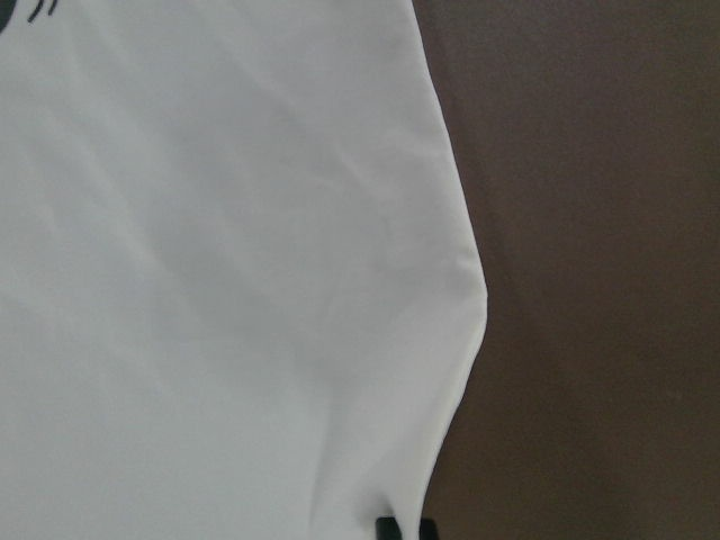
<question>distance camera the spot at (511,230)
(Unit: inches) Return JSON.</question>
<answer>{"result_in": 7.5}</answer>
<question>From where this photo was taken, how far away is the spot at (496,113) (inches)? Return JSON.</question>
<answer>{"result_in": 7.7}</answer>
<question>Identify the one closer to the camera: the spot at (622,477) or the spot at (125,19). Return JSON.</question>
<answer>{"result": "spot at (622,477)"}</answer>
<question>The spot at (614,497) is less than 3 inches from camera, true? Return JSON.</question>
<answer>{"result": false}</answer>
